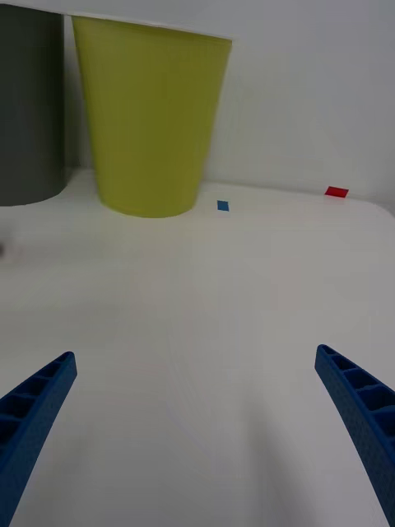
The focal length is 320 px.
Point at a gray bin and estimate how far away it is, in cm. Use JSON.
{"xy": [32, 143], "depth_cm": 41.1}
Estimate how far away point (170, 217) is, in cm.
47.8
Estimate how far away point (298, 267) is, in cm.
41.2
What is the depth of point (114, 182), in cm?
44.3
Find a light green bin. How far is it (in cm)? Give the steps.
Position in the image: (151, 112)
Edge pixels: (123, 211), (153, 27)
Size in pixels = sqrt((153 - 123)^2 + (211 - 27)^2) = 186 px
Physical size: about 22.5 cm
Distance from the camera = focal length * physical size / size in pixels = 320 * 22.5 / 186 = 38.7 cm
